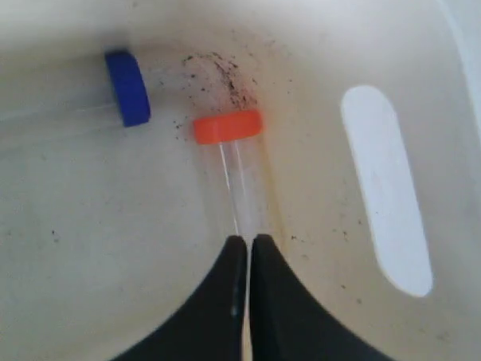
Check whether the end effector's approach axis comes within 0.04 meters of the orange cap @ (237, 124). Yes.
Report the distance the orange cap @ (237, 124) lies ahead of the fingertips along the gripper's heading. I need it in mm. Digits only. 98
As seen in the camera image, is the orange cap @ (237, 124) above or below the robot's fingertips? Above.
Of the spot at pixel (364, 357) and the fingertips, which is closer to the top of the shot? The fingertips.
